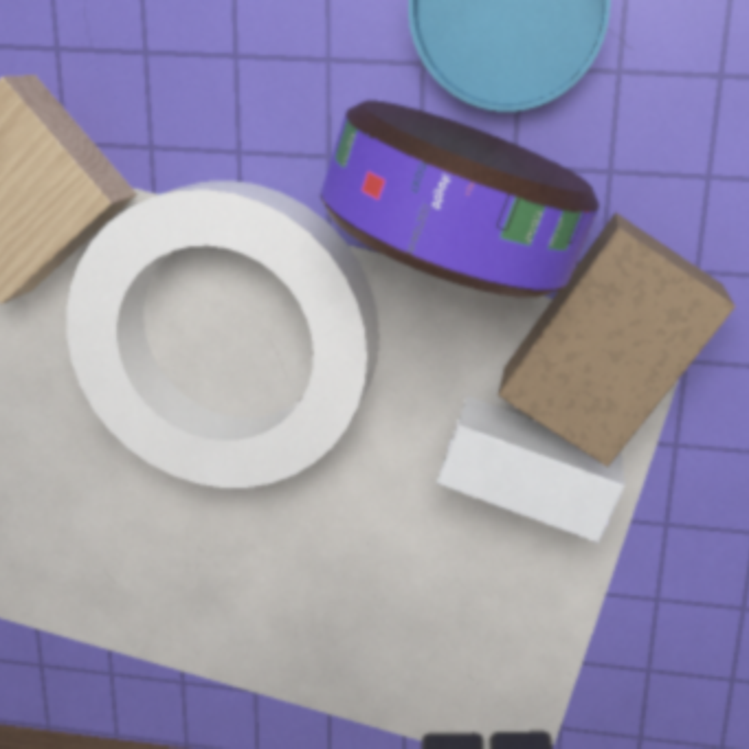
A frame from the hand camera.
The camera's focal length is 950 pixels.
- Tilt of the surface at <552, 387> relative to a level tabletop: 0°
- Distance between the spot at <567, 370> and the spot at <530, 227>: 0.07 meters
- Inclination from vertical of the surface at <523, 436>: 0°
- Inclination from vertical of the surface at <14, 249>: 90°
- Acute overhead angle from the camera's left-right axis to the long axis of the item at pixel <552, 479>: 17°
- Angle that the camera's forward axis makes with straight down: 23°
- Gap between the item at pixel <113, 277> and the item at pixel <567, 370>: 0.05 meters
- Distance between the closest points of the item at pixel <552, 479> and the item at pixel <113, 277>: 0.04 meters
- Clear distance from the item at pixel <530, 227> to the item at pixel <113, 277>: 0.02 meters
